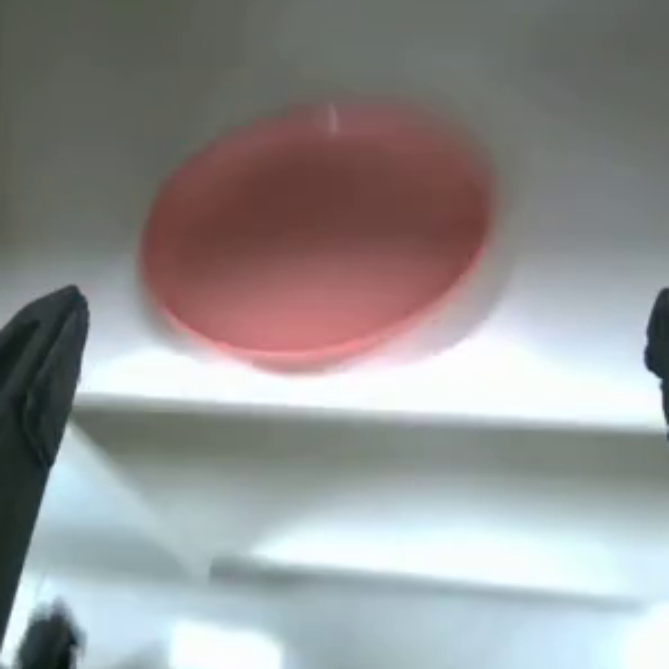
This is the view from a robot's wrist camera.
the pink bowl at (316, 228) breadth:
16.4 centimetres.
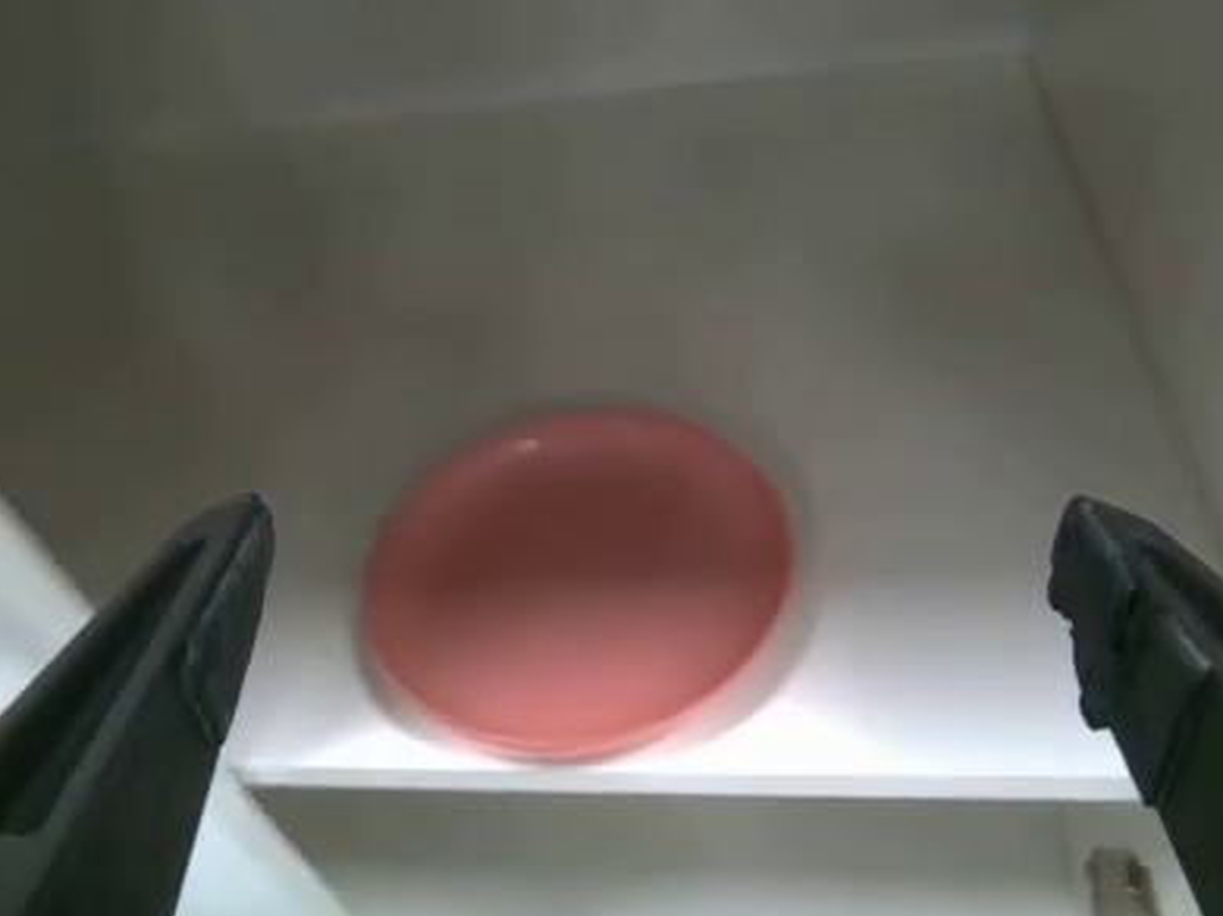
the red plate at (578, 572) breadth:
15.7 centimetres.
